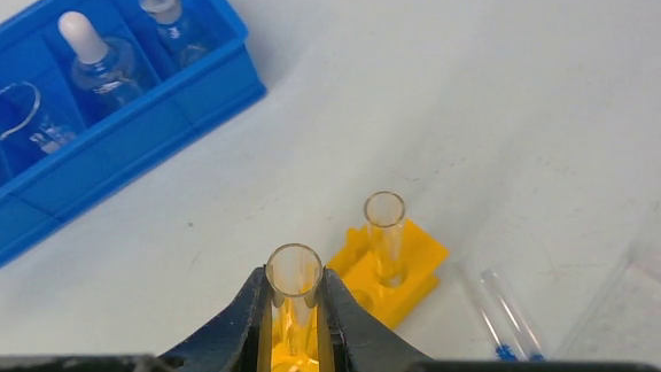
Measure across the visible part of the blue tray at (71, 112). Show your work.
Physical span ≈ 20.0 cm
Opposite edges: (11, 19), (119, 187)
Span in pixels = √((119 - 11)² + (187 - 19)²) = 200 px
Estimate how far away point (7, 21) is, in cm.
44.7
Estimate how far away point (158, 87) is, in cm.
38.6
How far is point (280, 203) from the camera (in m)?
0.42
